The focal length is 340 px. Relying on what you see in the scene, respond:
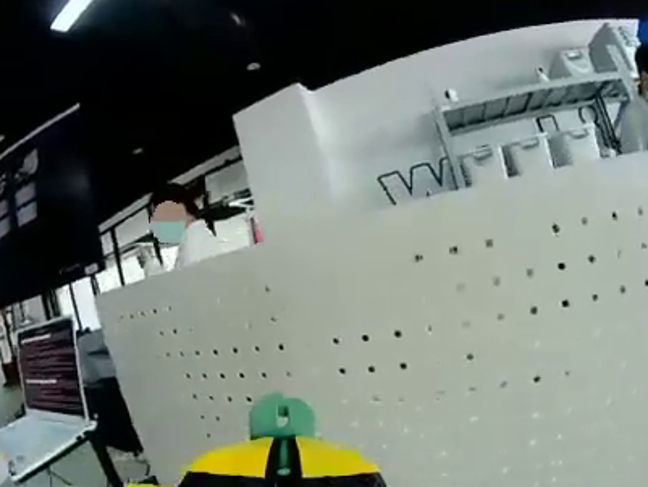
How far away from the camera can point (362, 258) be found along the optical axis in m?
0.251

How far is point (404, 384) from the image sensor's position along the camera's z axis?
24.4cm

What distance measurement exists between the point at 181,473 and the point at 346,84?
3000 mm

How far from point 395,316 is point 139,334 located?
30.1 cm

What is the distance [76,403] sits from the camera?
20.32 inches

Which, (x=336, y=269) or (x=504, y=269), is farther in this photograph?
(x=336, y=269)

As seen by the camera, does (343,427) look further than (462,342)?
Yes

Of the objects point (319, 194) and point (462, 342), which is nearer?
point (462, 342)

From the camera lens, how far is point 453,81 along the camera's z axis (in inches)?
95.51

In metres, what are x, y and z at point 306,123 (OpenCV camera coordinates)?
(-0.124, -0.991, 2.714)

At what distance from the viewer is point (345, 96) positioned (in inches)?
110.61

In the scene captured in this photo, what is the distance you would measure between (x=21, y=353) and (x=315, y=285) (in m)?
0.890

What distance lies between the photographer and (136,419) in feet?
1.259

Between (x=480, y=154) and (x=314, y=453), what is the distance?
2.137m

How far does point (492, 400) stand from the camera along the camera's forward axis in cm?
21.8

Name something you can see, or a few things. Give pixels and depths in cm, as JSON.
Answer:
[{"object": "pegboard", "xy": [467, 350], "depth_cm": 22.5}, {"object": "white wall", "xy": [419, 123], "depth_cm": 257.5}]

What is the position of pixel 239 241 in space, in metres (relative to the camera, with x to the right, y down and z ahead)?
(-0.985, -0.025, 3.954)

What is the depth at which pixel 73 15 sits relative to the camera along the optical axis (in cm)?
106.0
